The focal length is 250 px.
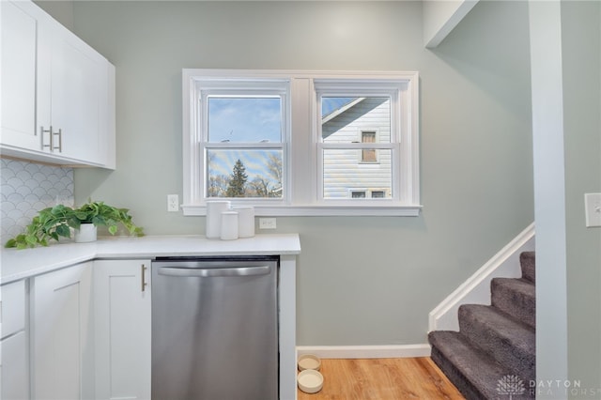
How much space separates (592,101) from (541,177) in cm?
32

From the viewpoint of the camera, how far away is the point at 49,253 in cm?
130

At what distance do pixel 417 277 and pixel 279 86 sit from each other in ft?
5.80

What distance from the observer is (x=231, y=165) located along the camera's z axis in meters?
1.97

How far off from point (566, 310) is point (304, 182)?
1.44 meters

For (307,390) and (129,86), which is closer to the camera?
(307,390)

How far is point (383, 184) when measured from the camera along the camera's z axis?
1985 mm

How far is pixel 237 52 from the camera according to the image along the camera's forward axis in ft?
6.15

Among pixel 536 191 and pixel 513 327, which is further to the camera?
pixel 513 327

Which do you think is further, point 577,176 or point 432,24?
point 432,24

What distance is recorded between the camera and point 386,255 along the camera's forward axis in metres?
1.89

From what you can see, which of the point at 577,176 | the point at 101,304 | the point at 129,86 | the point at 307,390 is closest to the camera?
the point at 577,176

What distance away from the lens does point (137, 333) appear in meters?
1.30

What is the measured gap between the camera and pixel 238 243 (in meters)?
1.50

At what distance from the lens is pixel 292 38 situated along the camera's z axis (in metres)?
1.88

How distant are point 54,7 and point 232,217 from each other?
186 cm

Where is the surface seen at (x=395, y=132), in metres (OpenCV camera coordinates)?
(0.74, -0.52, 1.97)

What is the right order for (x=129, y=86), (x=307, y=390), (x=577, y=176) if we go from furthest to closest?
(x=129, y=86)
(x=307, y=390)
(x=577, y=176)

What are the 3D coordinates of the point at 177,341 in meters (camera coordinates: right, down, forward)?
(-0.63, 0.72, 1.30)

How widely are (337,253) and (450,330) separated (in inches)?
39.1

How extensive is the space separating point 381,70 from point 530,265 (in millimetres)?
1778

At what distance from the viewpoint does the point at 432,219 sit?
6.24 feet

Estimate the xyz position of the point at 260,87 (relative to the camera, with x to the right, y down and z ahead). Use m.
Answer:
(-0.30, -0.85, 1.93)
